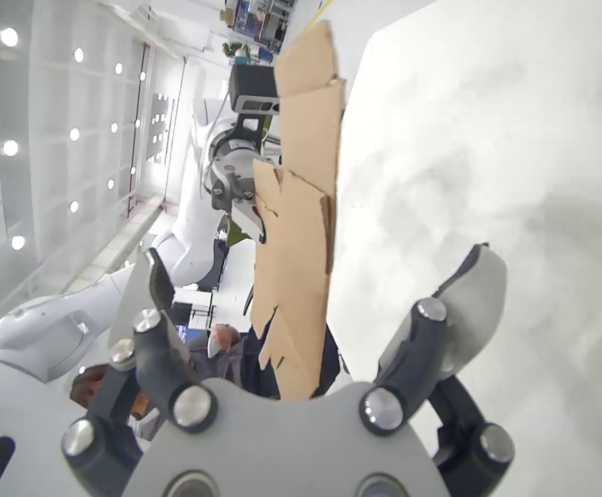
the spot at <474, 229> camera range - 26.4 centimetres
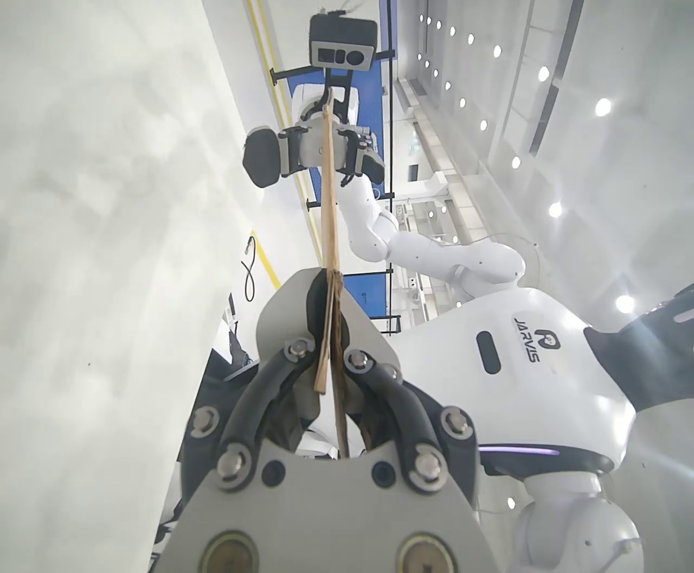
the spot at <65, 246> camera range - 21.7 centimetres
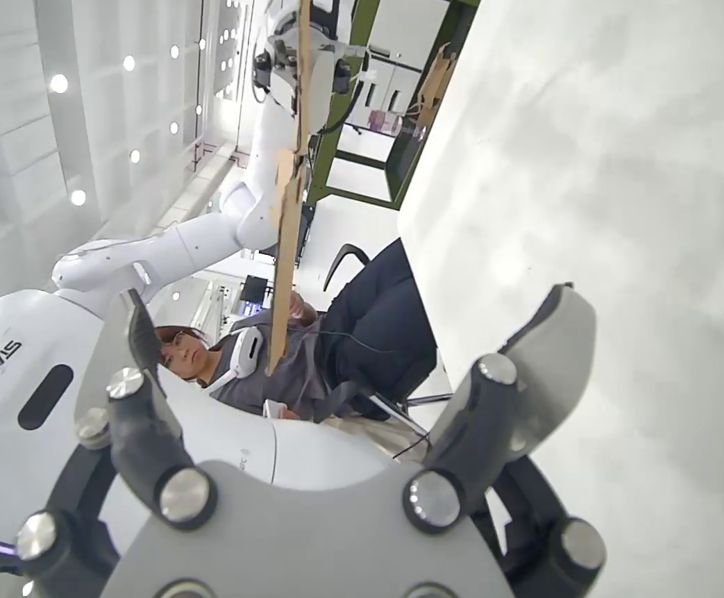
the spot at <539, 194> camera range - 32.8 centimetres
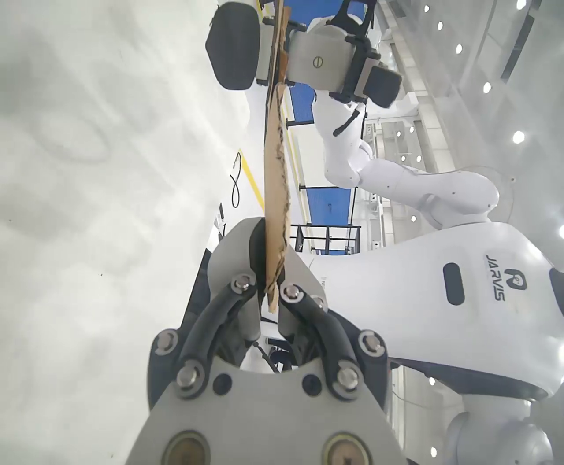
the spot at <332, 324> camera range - 7.4 centimetres
